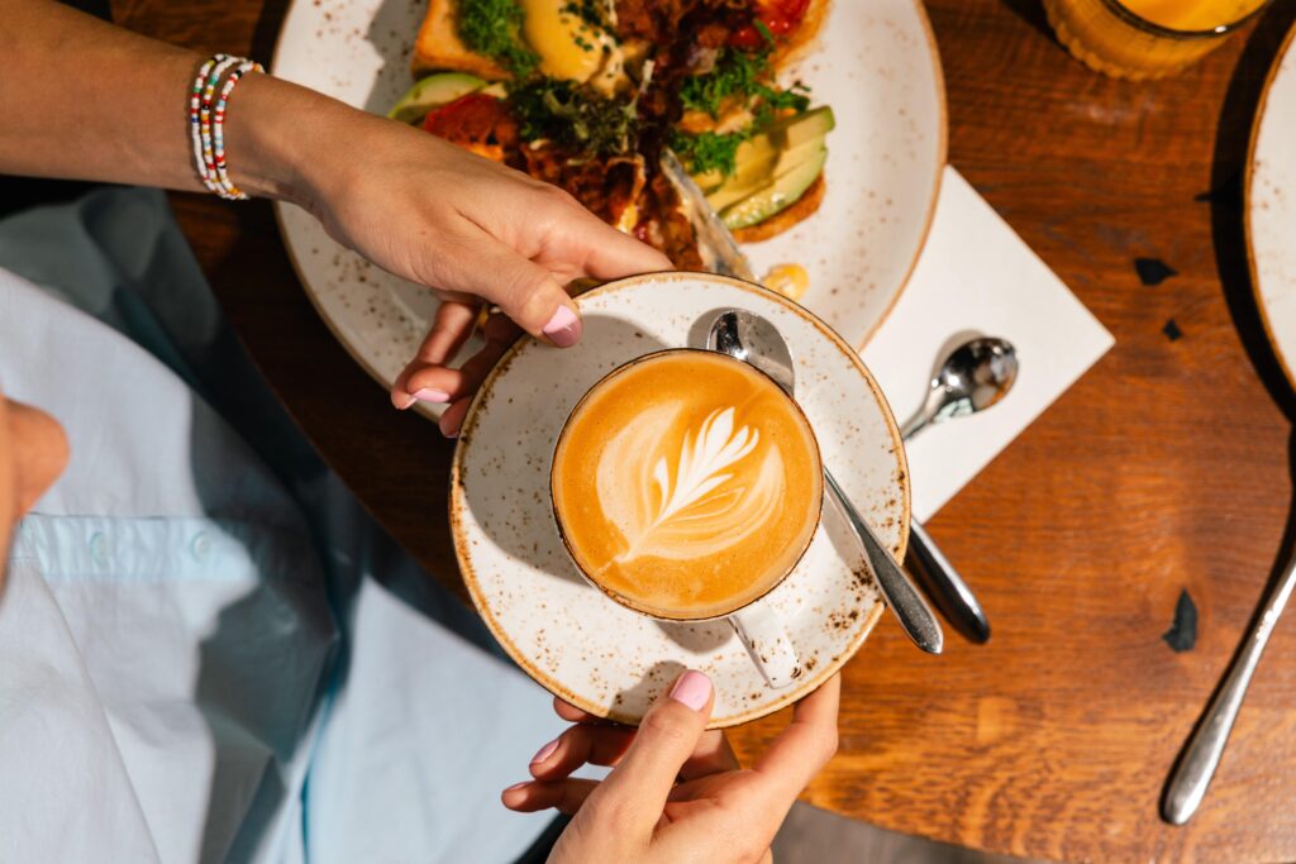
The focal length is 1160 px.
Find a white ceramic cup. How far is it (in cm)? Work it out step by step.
Position in the image: (742, 617)
Edge pixels: (589, 390), (796, 678)
Size in the image = √((796 - 589)² + (678 - 390)²) = 355 px
Actual size ≈ 12.1 cm
Depth = focal length × actual size / size in the image = 1160 × 12.1 / 355 = 39.5 cm
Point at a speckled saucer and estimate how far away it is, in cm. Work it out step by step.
Position in the image: (590, 619)
Edge pixels: (457, 549), (905, 464)
Size in the image = √((905 - 457)² + (549 - 464)²) = 456 px
Actual size ≈ 15.9 cm
Depth = focal length × actual size / size in the image = 1160 × 15.9 / 456 = 40.4 cm
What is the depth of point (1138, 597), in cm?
47.4
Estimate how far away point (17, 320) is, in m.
0.423
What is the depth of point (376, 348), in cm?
46.4
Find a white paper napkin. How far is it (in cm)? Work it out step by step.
Position in the image: (978, 305)
Edge pixels: (929, 518), (996, 214)
Size in the image = √((996 - 929)² + (518 - 214)²) = 311 px
Actual size ≈ 13.1 cm
Depth = focal length × actual size / size in the image = 1160 × 13.1 / 311 = 48.9 cm
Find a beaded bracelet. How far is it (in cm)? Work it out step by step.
Position in the image: (215, 120)
Edge pixels: (211, 191), (219, 55)
Size in the image = √((219 - 211)² + (191 - 55)²) = 136 px
Actual size ≈ 5.0 cm
Depth = focal length × actual size / size in the image = 1160 × 5.0 / 136 = 42.6 cm
